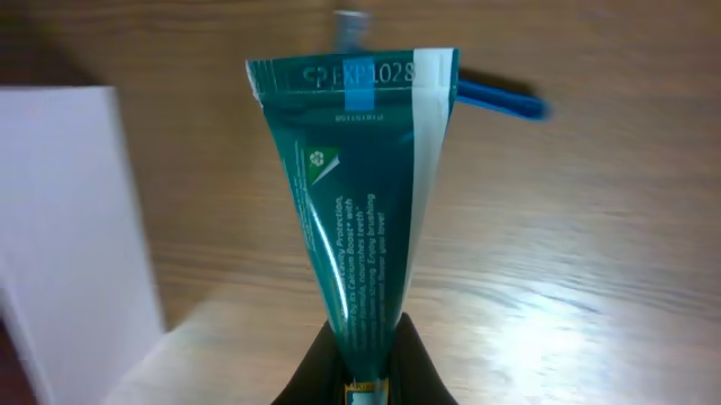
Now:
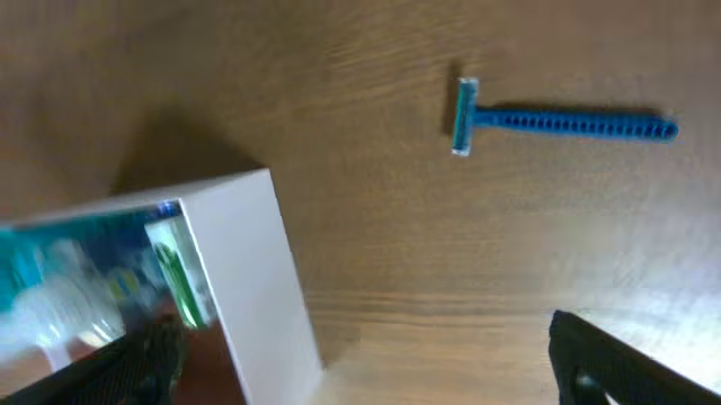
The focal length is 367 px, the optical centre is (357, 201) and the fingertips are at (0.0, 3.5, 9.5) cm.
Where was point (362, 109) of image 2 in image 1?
[232, 27]
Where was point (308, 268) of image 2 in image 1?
[158, 215]
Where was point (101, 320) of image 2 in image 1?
out of view
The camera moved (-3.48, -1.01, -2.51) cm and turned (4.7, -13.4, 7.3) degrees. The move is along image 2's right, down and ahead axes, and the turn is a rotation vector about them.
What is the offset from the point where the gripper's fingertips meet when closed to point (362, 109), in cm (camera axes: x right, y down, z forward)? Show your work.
Match in image 1: (232, 27)
Lens distortion: small
Corrected for the turn = (232, 27) rotated by (-4.7, 13.4, -7.3) degrees = (307, 81)
Shift in x = 307 − 362 = -55 px
Pixels from centre = 307 − 357 = -50 px
Depth = (focal length × move right − pixels from centre × move ahead) ÷ shift = (367 × (-3.48) − (-50) × (-2.51)) ÷ (-55) = (-1277.16 − 125.5) ÷ (-55) = -1402.66 ÷ (-55) = 25.5 cm
Right of the camera = (x − centre x) × depth ÷ focal length = (362 − 357) × 25.5 ÷ 367 = 0.3 cm
Down from the camera = (y − centre y) × depth ÷ focal length = (109 − 201) × 25.5 ÷ 367 = -6.4 cm
From the fingertips = (right, down, depth) − fingertips = (0.3, -6.4, 25.5) − (0.0, 3.5, 9.5) = (0.3, -9.9, 16.0) cm
If I closed now, would that point be between the fingertips? no
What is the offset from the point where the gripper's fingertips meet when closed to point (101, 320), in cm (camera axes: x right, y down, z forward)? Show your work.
Match in image 1: out of view, so can't triangulate
Depth by eye ≈ 24.1 cm
Right of the camera ≈ -17.0 cm
Down from the camera ≈ 7.9 cm
From the fingertips = (right, down, depth) − fingertips = (-17.0, 7.9, 24.1) − (0.0, 3.5, 9.5) = (-17.0, 4.4, 14.6) cm
If I closed now, would that point be between the fingertips? no
